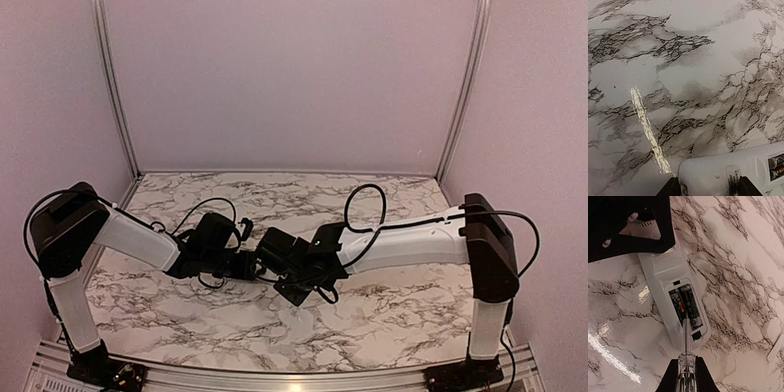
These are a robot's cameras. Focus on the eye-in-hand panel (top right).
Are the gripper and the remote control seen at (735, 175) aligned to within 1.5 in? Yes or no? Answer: Yes.
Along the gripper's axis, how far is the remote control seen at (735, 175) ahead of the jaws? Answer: About 0.5 cm.
